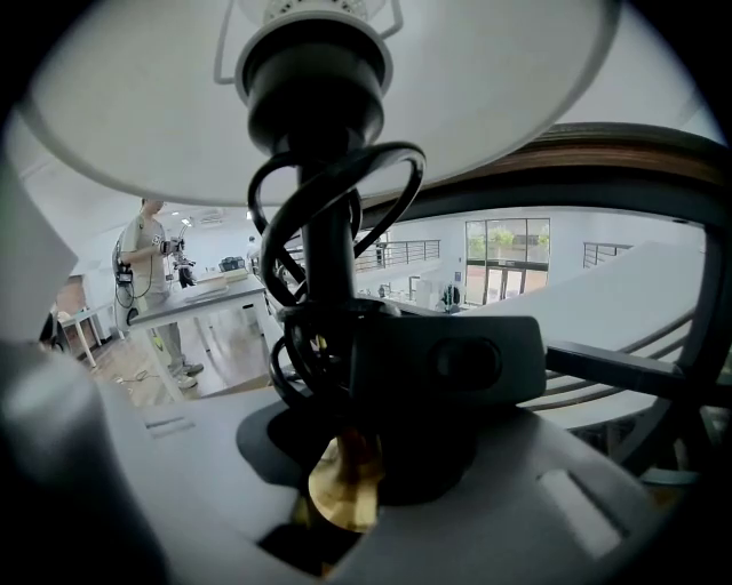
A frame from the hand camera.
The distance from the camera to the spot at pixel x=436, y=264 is 272.7 inches.
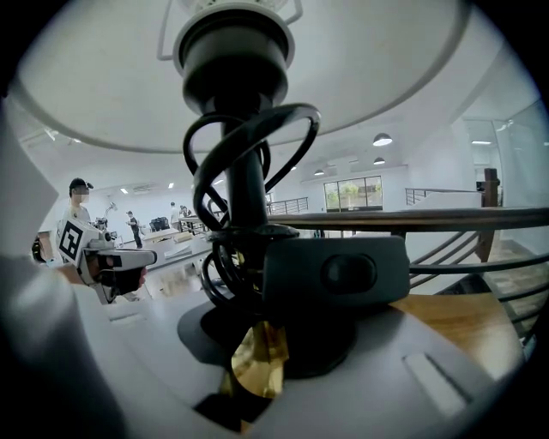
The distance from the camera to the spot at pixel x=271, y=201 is 253.9 inches.
